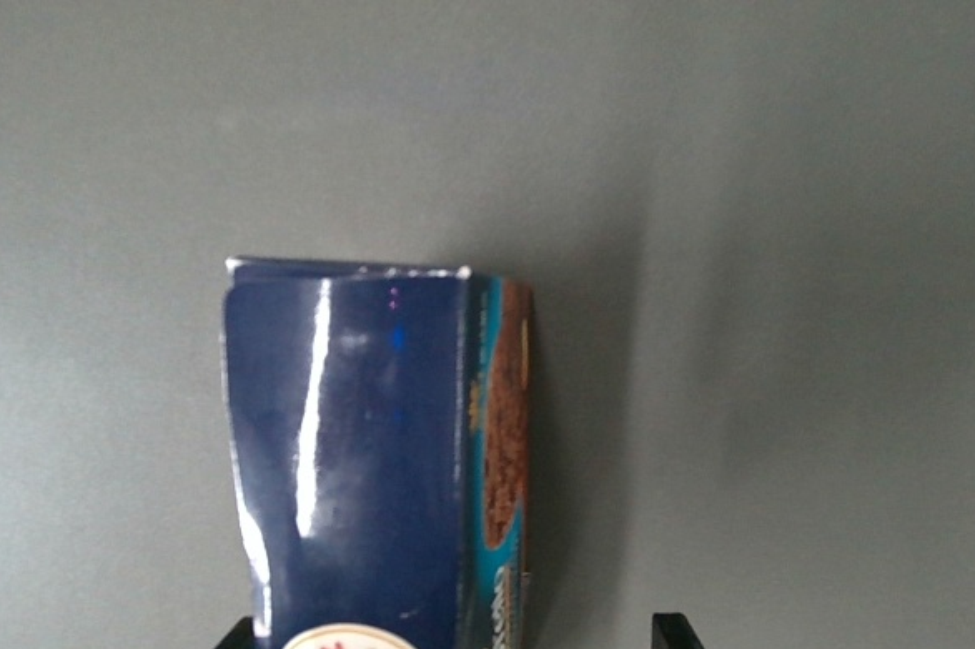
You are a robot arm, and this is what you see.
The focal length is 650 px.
L/R offset to the cookie box at (385, 516) from the tips (cm)?
Answer:
left: 0.8 centimeters
